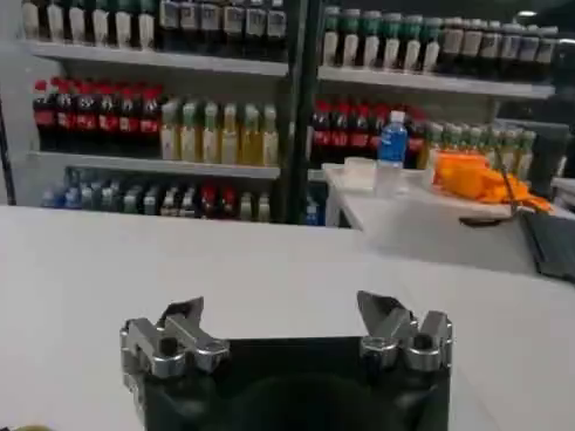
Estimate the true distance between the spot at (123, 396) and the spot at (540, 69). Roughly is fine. 172 centimetres
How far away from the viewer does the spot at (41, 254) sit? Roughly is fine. 53 centimetres
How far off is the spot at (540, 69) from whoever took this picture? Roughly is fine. 147 centimetres
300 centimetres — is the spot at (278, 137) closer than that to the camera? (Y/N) Y
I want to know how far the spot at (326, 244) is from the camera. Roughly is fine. 67 centimetres
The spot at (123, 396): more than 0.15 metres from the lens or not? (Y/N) Y
